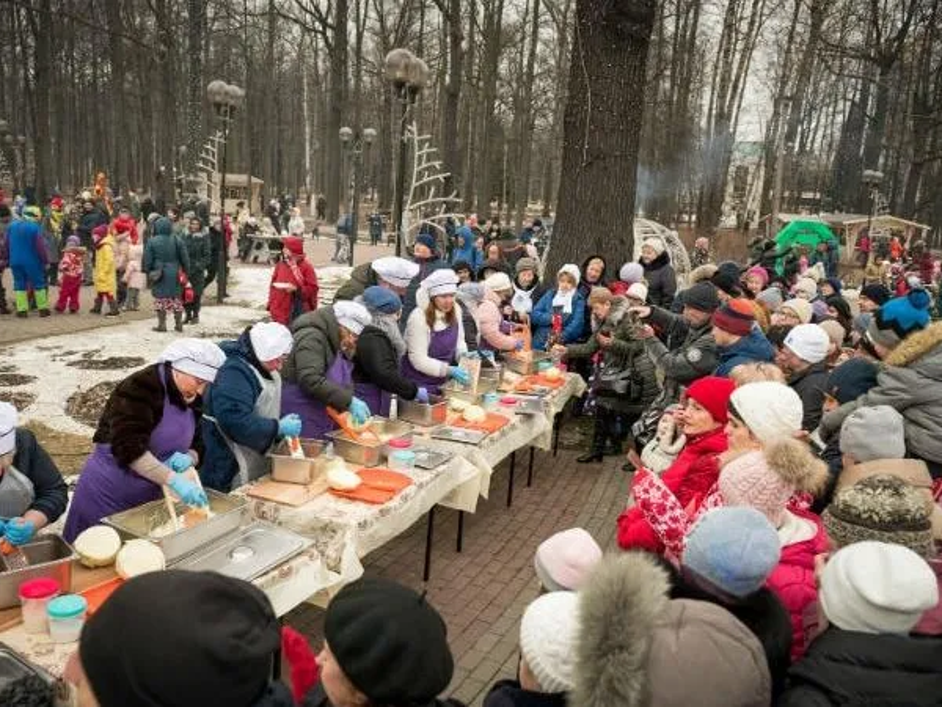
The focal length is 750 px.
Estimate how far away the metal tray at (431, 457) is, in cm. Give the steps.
Opposite edges: (415, 453), (452, 459)
Actual size ≈ 22.9 cm
Size in pixels = √((452 - 415)² + (459 - 453)²) = 37 px
Distance from the camera = focal length · actual size / size in pixels = 750 · 22.9 / 37 = 464.2 cm
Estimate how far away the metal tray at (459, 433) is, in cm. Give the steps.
Opposite edges: (431, 430), (484, 439)
Actual size ≈ 36.7 cm
Size in pixels = √((484 - 431)² + (439 - 430)²) = 54 px
Distance from the camera = focal length · actual size / size in pixels = 750 · 36.7 / 54 = 509.7 cm
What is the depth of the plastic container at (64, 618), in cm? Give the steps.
Opposite edges: (67, 594), (67, 642)
Actual size ≈ 16.5 cm
Size in pixels = 642 - 594 = 48 px
Distance from the camera = focal length · actual size / size in pixels = 750 · 16.5 / 48 = 257.8 cm
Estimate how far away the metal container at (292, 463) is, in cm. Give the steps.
Opposite edges: (268, 457), (324, 457)
Actual size ≈ 30.3 cm
Size in pixels = 324 - 268 = 56 px
Distance from the camera = focal length · actual size / size in pixels = 750 · 30.3 / 56 = 405.8 cm
